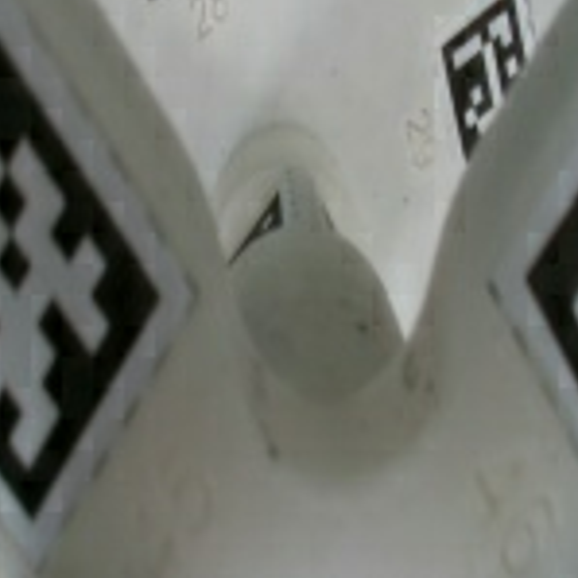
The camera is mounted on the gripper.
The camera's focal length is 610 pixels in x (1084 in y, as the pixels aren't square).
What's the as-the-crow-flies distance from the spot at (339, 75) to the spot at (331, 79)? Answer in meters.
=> 0.002m
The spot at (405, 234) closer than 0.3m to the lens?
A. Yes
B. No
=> A
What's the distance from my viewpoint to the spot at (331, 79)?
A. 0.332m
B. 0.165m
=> B
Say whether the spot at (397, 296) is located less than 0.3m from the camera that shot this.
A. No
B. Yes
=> B
